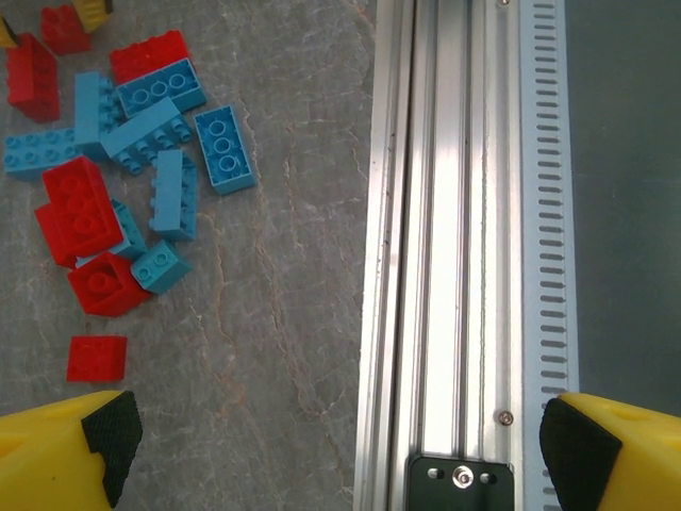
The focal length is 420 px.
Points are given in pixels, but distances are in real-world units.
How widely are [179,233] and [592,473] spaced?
0.956ft

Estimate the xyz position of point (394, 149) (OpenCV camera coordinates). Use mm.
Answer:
(49, -89, 347)

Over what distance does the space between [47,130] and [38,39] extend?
0.311 feet

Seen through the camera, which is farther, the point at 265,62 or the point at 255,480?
the point at 265,62

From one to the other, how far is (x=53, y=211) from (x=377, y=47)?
0.290 metres

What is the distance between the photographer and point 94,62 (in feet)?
1.222

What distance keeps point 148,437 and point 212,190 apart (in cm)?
19.2

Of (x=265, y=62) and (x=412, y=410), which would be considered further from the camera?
(x=265, y=62)

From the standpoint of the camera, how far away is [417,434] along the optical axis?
29.8cm

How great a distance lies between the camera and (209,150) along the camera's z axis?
0.335 meters

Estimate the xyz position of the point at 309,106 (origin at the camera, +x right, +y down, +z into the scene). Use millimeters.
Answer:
(-22, -127, 356)

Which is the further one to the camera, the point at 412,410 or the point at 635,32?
the point at 635,32

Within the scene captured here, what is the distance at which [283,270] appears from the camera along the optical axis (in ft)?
1.064

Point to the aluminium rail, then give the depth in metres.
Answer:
(468, 213), 0.332 metres

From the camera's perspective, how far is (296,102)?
0.357 meters

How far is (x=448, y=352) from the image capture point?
30.8 cm

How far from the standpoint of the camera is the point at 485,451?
291mm

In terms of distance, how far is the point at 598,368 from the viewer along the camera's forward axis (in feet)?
0.989
